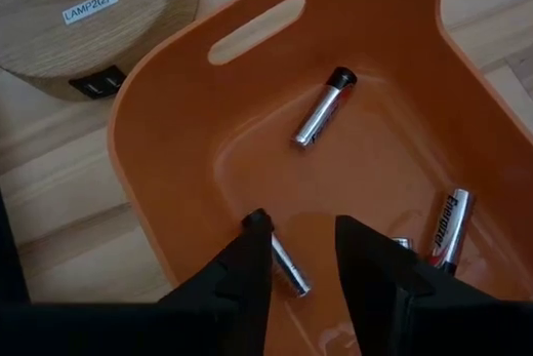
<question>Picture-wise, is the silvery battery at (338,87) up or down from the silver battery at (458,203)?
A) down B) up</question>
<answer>B) up</answer>
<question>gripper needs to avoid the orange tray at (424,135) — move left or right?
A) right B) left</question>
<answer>B) left</answer>
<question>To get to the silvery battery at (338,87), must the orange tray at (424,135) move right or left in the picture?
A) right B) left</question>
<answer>B) left</answer>
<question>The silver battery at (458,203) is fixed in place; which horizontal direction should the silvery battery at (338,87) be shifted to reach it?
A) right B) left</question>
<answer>A) right</answer>
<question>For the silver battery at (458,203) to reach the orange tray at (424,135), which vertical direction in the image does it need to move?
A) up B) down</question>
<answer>A) up</answer>
